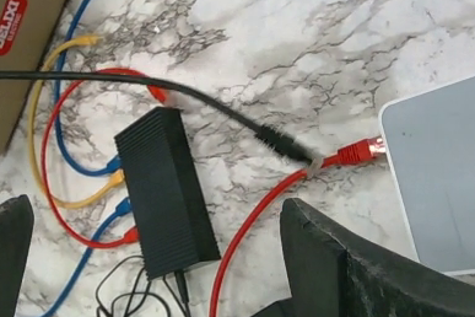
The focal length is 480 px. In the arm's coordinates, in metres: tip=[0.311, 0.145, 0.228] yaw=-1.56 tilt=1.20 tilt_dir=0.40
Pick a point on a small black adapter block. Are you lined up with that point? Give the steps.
Small black adapter block: pixel (157, 162)
Going straight down, the gripper lands at: (407, 215)
Gap right in the image ≈ -0.194 m
Gap up in the image ≈ 0.051 m
Image right, in the arm's axes = (cos(yaw), sin(yaw)) = (cos(-1.56), sin(-1.56)) = (0.011, -1.000)
Image up, in the arm's axes = (-sin(yaw), cos(yaw)) = (1.000, 0.011)
Move = gap right × image right + gap up × image up = -0.194 × (0.011, -1.000) + 0.051 × (1.000, 0.011) = (0.049, 0.195) m
New position = tip + move = (0.311, 0.145) + (0.049, 0.195) = (0.360, 0.340) m
Length of the move = √(0.049² + 0.195²) = 0.201 m
Lined up (within 0.02 m)? 0.201 ≥ 0.02, so no
